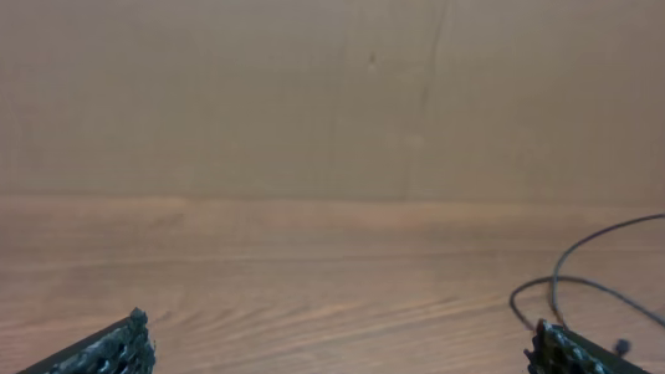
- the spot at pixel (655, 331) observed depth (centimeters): 48
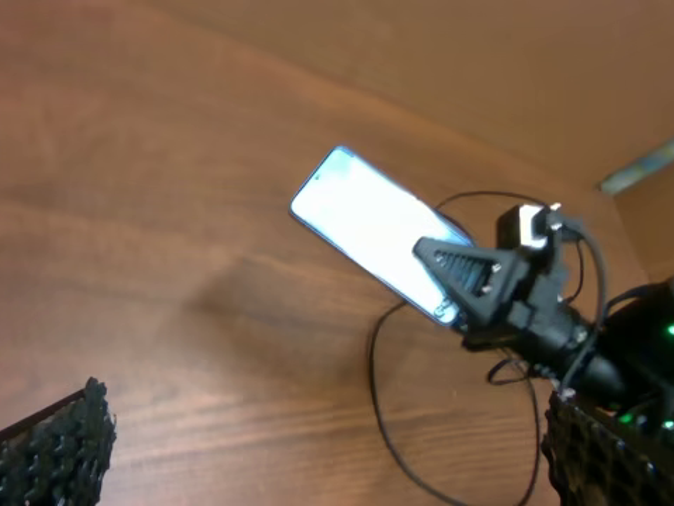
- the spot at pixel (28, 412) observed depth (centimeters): 36
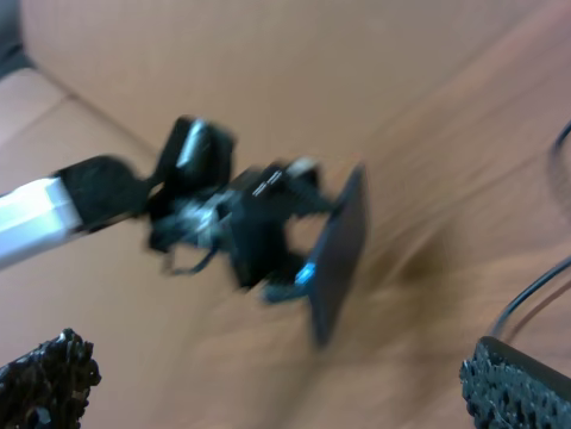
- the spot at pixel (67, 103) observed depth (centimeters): 108
